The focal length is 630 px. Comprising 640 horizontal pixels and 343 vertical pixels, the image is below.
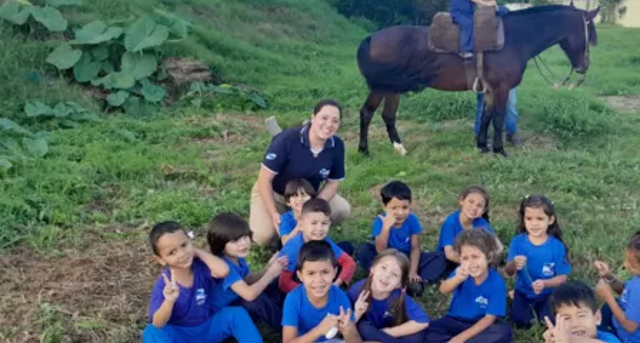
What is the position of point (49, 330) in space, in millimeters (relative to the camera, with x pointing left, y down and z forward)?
(1261, 743, 3126)

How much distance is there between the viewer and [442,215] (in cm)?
427

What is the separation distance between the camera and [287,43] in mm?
4744

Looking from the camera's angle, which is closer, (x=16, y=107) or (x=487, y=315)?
(x=487, y=315)

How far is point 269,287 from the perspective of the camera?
10.8ft

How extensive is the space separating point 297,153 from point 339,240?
2.25 ft

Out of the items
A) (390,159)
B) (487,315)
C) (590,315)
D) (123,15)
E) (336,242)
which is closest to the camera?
(590,315)

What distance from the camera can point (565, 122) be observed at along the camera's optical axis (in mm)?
4440

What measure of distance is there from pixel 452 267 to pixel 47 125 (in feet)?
13.4

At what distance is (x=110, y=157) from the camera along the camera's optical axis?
5196 millimetres

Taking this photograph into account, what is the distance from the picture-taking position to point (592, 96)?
4.35 meters

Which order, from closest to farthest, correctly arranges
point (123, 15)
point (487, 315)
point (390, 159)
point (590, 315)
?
point (590, 315), point (487, 315), point (390, 159), point (123, 15)

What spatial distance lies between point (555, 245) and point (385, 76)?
1907 mm

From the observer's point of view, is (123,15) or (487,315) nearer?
(487,315)

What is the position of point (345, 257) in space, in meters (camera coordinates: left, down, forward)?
(-0.14, 0.45, 3.35)

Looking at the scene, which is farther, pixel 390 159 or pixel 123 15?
pixel 123 15

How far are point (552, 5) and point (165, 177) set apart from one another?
10.5 ft

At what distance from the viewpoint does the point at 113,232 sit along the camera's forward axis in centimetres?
425

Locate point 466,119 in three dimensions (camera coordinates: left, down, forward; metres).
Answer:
(-1.13, -0.40, 4.76)

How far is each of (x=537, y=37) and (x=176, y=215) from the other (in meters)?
2.83

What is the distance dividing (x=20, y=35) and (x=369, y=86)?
12.9 feet

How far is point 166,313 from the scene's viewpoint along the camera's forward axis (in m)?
2.75

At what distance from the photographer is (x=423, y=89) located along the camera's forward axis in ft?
15.0
